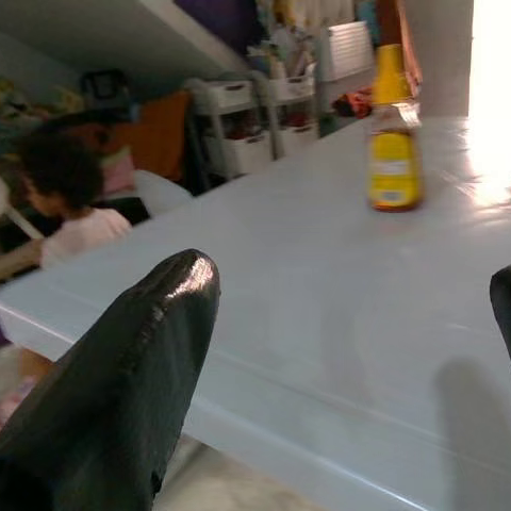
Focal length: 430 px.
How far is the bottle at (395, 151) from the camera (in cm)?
41.7
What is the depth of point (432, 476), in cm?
18.2
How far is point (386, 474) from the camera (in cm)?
18.7
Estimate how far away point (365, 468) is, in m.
0.191
